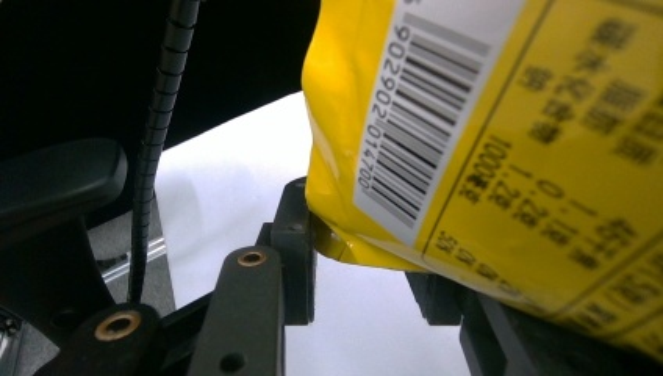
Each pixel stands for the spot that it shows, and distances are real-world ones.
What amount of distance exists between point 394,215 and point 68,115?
0.828 m

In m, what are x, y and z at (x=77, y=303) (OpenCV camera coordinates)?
(-0.235, 0.107, 0.312)

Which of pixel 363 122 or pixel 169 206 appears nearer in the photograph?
pixel 363 122

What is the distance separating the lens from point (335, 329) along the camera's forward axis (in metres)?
0.208

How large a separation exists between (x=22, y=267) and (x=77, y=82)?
531 mm

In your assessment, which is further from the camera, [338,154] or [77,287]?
[77,287]

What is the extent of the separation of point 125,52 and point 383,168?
2.541 feet

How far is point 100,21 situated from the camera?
2.025ft

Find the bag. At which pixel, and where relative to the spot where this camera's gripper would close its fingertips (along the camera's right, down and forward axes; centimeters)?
(485, 157), offset (1.4, -1.1, -6.3)

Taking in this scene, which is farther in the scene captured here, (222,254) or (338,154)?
(222,254)

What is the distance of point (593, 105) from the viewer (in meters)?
0.039

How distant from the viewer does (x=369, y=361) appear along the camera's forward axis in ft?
0.627

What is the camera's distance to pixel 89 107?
687mm

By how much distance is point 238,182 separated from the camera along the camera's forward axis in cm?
32.4

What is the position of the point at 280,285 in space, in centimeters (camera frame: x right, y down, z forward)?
(-1.0, 1.9, 6.5)

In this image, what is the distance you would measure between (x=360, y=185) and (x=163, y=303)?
1.161 meters

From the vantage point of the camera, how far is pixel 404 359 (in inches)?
7.40

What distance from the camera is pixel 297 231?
8.0 cm
